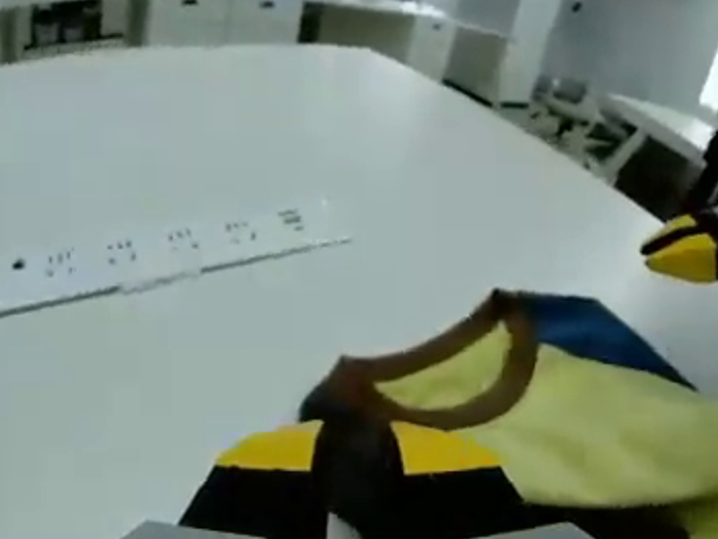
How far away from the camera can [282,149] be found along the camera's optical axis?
0.403m

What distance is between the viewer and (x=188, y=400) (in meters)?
0.188

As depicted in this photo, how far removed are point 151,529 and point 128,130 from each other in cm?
41.0

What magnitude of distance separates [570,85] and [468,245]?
10.393 feet

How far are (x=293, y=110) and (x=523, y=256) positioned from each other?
1.033 feet

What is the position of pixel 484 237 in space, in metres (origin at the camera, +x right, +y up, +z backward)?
(0.105, 0.026, -0.357)

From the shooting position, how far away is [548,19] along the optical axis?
10.961 ft

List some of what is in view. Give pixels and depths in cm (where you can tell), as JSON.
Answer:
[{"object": "yellow garment", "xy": [614, 424]}, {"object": "long white power strip", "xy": [145, 258], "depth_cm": 25.1}, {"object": "brown collar", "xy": [472, 375], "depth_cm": 22.9}]

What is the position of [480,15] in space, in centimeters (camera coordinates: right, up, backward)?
(113.3, 232.8, -344.0)

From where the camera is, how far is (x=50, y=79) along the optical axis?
0.457 metres

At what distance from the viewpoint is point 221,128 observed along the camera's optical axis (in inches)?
16.37

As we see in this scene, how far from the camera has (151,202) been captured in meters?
0.295

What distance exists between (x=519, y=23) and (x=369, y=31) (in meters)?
1.517

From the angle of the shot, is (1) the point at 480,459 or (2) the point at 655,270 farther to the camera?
(2) the point at 655,270

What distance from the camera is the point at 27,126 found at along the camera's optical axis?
347mm

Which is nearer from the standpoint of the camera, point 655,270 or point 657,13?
point 655,270

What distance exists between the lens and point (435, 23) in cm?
251.5

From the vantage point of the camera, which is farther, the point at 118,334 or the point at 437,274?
the point at 437,274
